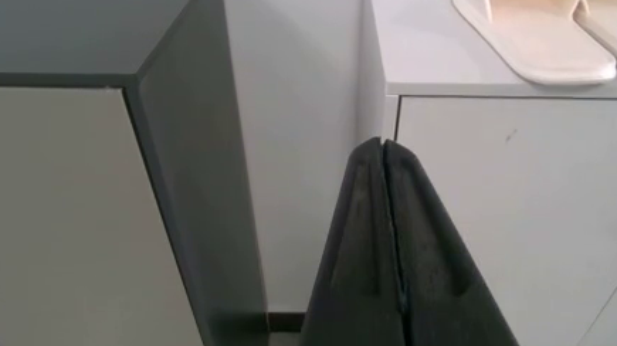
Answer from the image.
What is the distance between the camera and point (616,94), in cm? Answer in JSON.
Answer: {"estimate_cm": 33.4}
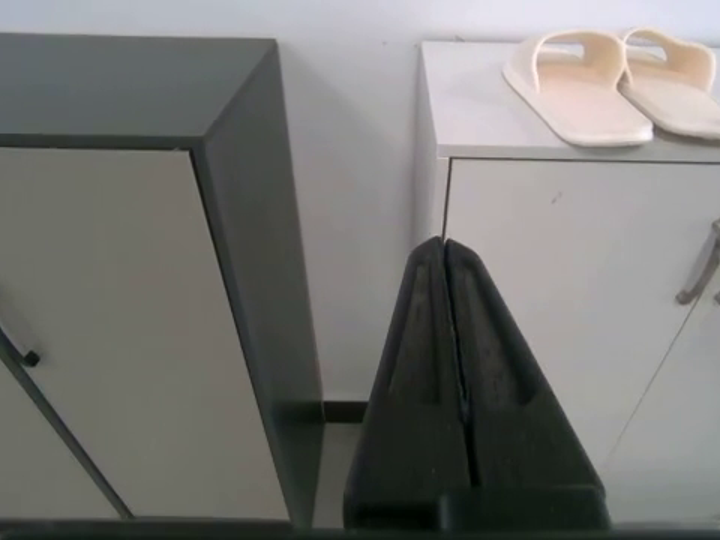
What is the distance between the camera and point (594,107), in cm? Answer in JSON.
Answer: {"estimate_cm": 38.5}
